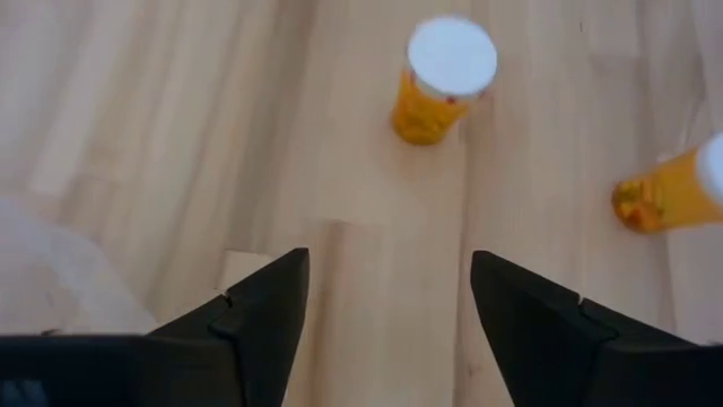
What's the left-right and up-down distance between where the gripper is pointing and the white cap at (450, 51)? (in cm) A rough figure will do. Answer in JSON. Count left and up as positive. -> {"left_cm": -3, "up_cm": 7}
distance from camera to the white cap at (450, 51)? (in cm) A rough figure will do. Answer in JSON. -> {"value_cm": 18}
